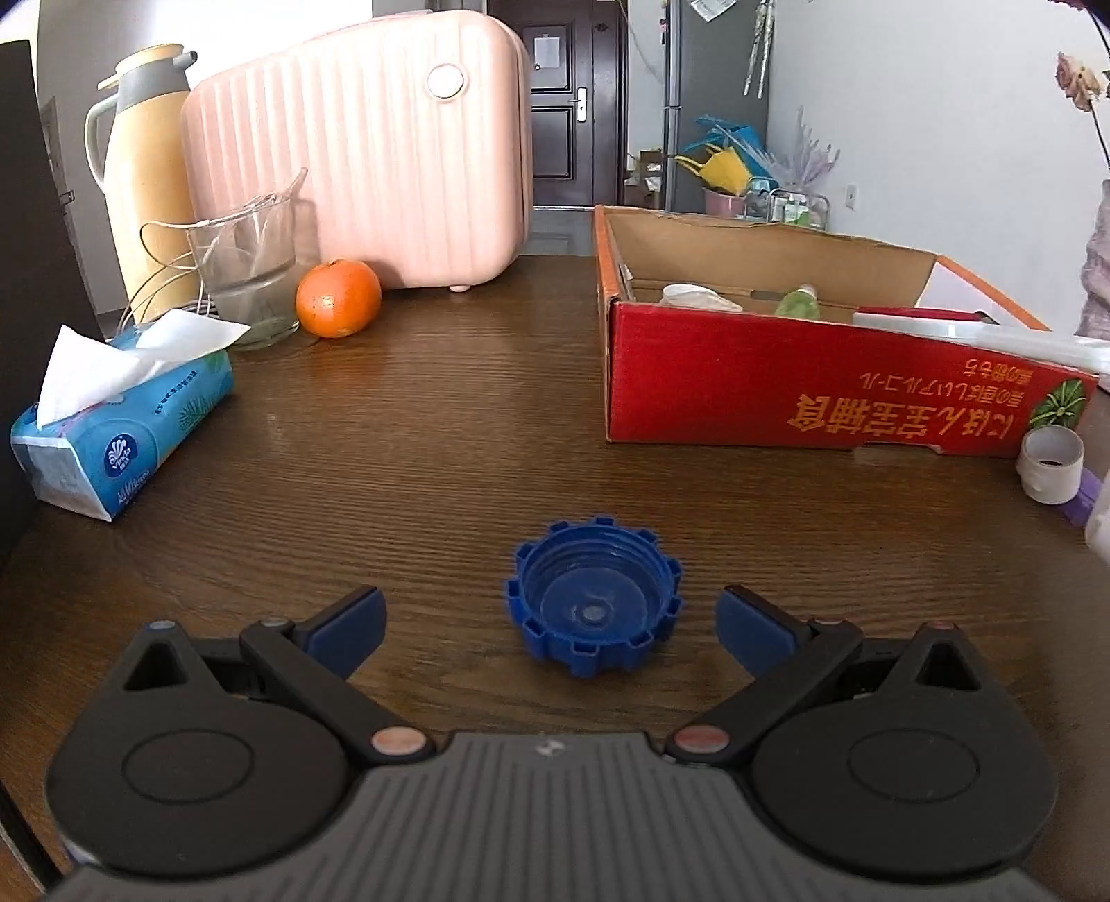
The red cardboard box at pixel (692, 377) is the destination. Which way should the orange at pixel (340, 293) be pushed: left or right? right
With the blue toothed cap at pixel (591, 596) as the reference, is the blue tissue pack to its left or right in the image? left
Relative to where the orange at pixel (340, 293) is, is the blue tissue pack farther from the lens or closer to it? closer
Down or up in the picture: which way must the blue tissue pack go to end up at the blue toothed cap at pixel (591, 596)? down
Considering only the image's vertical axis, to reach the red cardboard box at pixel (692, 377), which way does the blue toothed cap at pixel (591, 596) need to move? up
